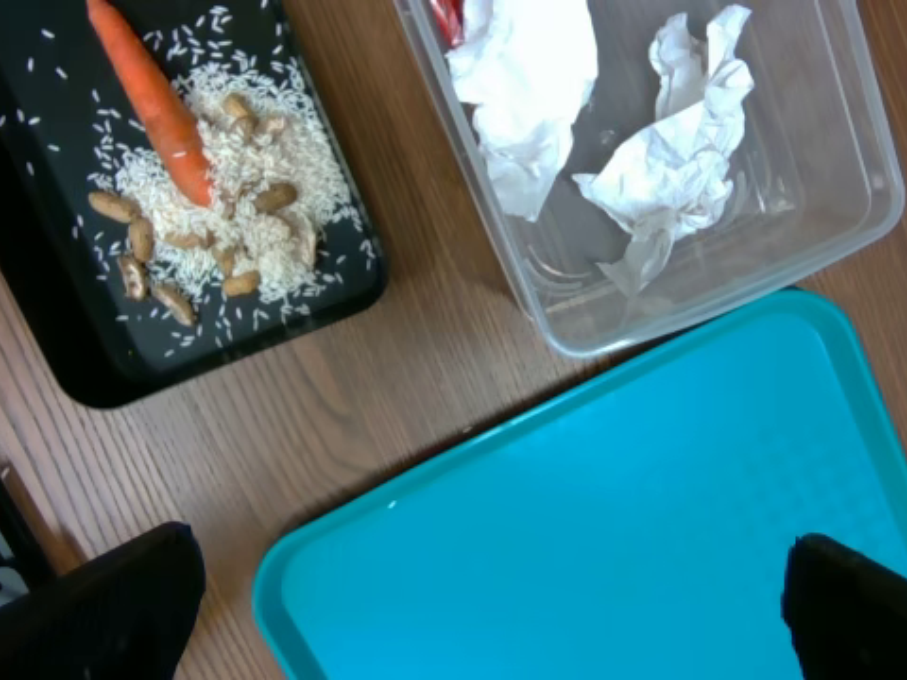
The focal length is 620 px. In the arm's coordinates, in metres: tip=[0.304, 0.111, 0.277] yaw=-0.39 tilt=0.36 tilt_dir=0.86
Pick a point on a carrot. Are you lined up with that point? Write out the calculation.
Carrot: pixel (167, 121)
Going straight down, the gripper lands at: (439, 346)
Offset right in the picture ≈ -0.143 m
Offset up in the picture ≈ 0.123 m
Picture right, in the arm's axes = (cos(yaw), sin(yaw)) = (cos(-0.39), sin(-0.39)) = (0.925, -0.380)
Picture up, in the arm's axes = (-sin(yaw), cos(yaw)) = (0.380, 0.925)
Move = offset right × picture right + offset up × picture up = -0.143 × (0.925, -0.380) + 0.123 × (0.380, 0.925) = (-0.086, 0.168) m
New position = tip + move = (0.304, 0.111) + (-0.086, 0.168) = (0.218, 0.279) m
Length of the move = √((-0.086)² + 0.168²) = 0.189 m
Lined up (within 0.02 m)? 0.189 ≥ 0.02, so no
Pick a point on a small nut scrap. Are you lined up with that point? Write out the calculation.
Small nut scrap: pixel (167, 295)
Going straight down, the gripper lands at: (439, 346)
Offset right in the picture ≈ -0.156 m
Offset up in the picture ≈ 0.031 m
Picture right, in the arm's axes = (cos(yaw), sin(yaw)) = (cos(-0.39), sin(-0.39)) = (0.925, -0.380)
Picture up, in the arm's axes = (-sin(yaw), cos(yaw)) = (0.380, 0.925)
Move = offset right × picture right + offset up × picture up = -0.156 × (0.925, -0.380) + 0.031 × (0.380, 0.925) = (-0.133, 0.088) m
New position = tip + move = (0.304, 0.111) + (-0.133, 0.088) = (0.171, 0.199) m
Length of the move = √((-0.133)² + 0.088²) = 0.159 m
Lined up (within 0.02 m)? 0.159 ≥ 0.02, so no
